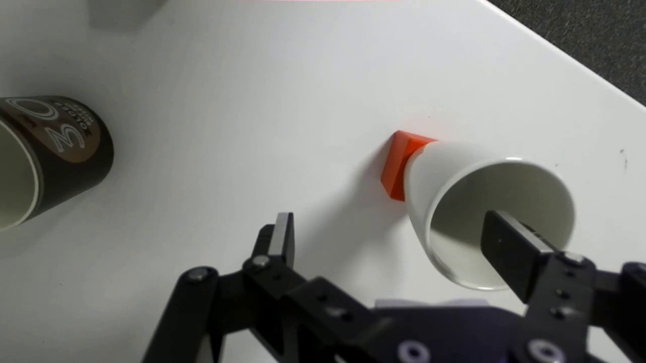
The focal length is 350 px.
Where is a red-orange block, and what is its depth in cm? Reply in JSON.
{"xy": [409, 141], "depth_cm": 26.0}
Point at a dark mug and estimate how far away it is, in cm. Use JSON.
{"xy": [57, 149], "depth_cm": 24.7}
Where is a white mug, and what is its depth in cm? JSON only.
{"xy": [470, 190], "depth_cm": 26.0}
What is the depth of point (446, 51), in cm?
28.6
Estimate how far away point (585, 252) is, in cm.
33.6
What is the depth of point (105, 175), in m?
0.319
